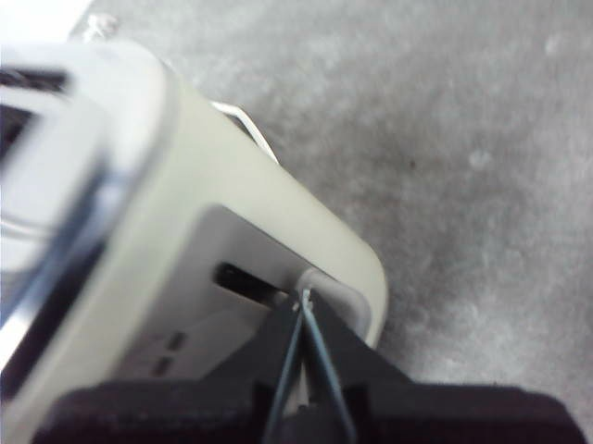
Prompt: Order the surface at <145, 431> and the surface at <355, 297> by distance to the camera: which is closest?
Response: The surface at <145, 431>

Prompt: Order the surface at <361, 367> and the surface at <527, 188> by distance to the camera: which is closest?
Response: The surface at <361, 367>

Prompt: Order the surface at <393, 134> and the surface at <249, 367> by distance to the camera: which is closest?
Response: The surface at <249, 367>

